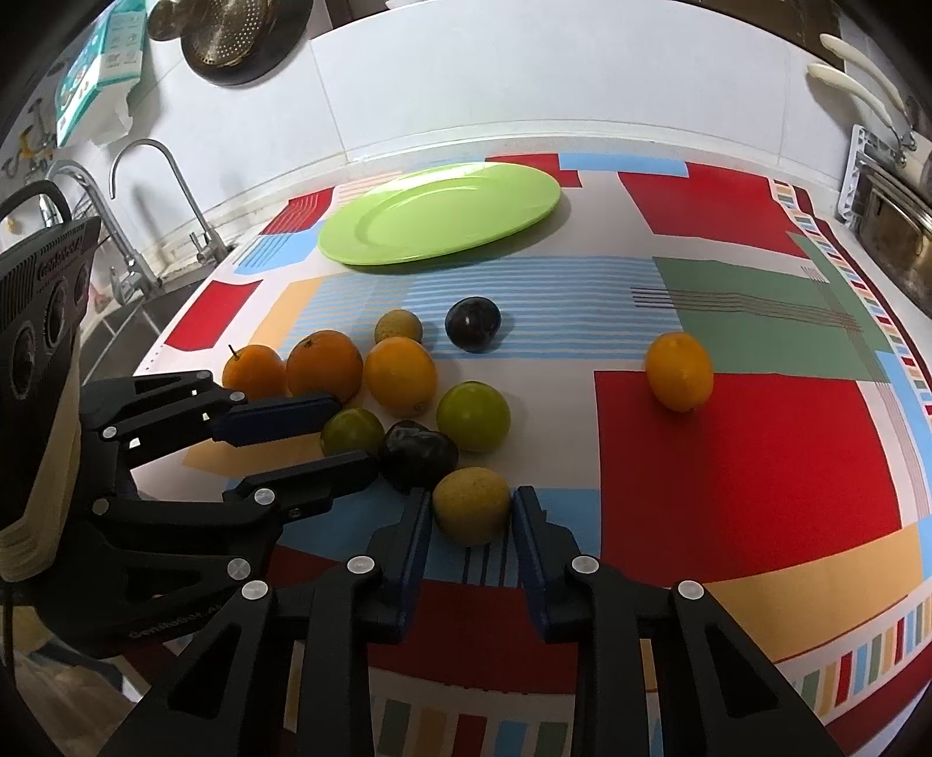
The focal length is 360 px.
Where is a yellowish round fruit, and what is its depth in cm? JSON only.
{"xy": [472, 504], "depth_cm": 11.1}
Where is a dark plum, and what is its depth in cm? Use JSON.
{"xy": [418, 456], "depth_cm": 12.5}
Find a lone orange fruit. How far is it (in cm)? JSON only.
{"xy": [679, 370], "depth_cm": 12.8}
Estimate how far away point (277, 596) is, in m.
0.07
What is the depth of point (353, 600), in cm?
6.6
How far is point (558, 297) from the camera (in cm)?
20.0
